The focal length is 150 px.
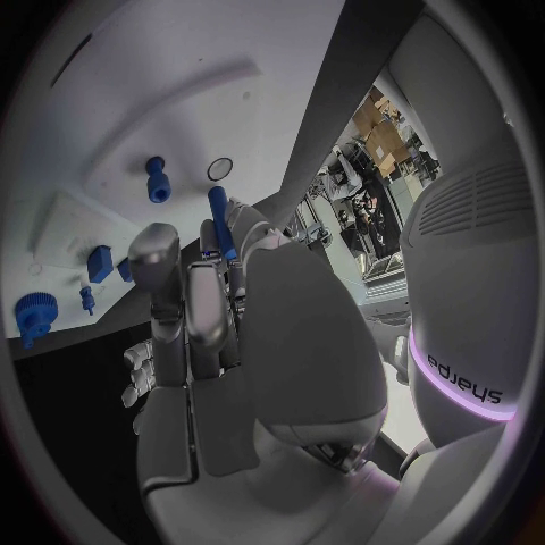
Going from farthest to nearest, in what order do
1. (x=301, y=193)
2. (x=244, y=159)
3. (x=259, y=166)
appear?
(x=301, y=193), (x=259, y=166), (x=244, y=159)

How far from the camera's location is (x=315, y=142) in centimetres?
16.0

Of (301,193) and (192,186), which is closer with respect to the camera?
(192,186)

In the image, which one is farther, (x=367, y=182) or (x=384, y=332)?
(x=367, y=182)

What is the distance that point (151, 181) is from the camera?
6.4cm

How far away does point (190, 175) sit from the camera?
0.316 feet

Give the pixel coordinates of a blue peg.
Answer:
(220, 223)

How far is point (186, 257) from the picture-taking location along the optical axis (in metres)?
0.24

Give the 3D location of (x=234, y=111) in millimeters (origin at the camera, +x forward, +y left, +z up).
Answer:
(72, 20, 78)

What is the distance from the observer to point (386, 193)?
1891 millimetres

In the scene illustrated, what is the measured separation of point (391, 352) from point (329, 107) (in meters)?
0.48

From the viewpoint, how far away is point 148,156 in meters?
0.06

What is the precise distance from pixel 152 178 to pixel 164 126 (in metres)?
0.02

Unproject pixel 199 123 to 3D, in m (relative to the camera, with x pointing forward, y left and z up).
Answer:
(0.065, 0.039, 0.067)

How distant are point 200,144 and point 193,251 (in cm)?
18.4

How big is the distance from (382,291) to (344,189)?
2.33m

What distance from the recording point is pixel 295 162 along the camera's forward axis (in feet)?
0.60

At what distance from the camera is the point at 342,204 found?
9.129 feet
